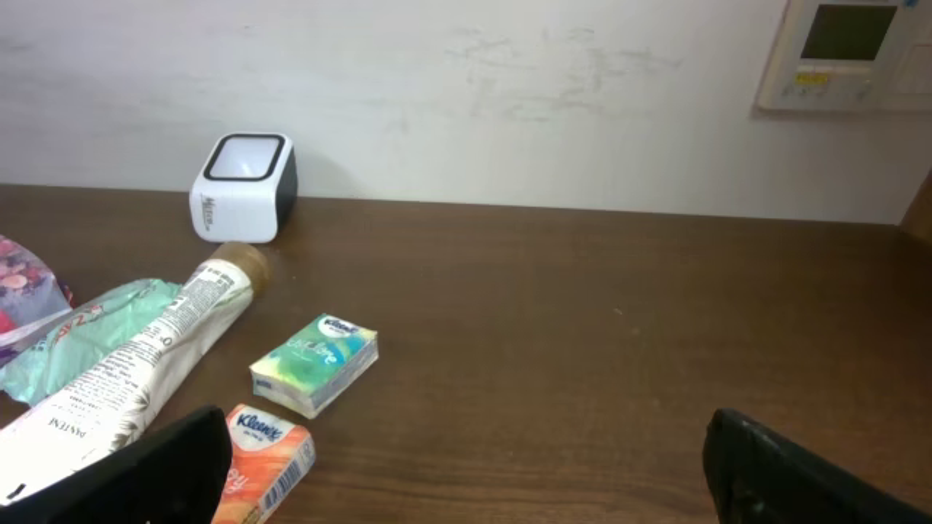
Seen from the wrist camera, the white tube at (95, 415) is offset from the fingertips by 21 centimeters to the left.
The along-axis distance from the fingertips to the orange pack at (273, 444) works out to 12 centimeters.
Along the gripper's pointing direction, the green tissue pack at (302, 376) lies ahead of the fingertips by 17 centimeters.
